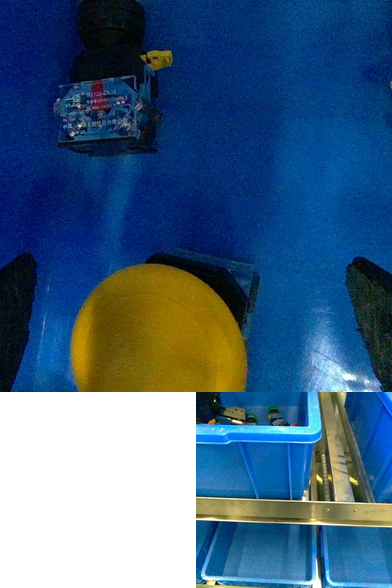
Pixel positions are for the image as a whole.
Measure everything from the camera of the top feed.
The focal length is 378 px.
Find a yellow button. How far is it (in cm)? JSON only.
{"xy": [158, 339], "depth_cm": 7.6}
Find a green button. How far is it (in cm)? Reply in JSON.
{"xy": [105, 47], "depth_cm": 15.1}
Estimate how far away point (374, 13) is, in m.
0.15
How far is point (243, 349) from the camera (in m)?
0.08
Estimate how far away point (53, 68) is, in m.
0.18
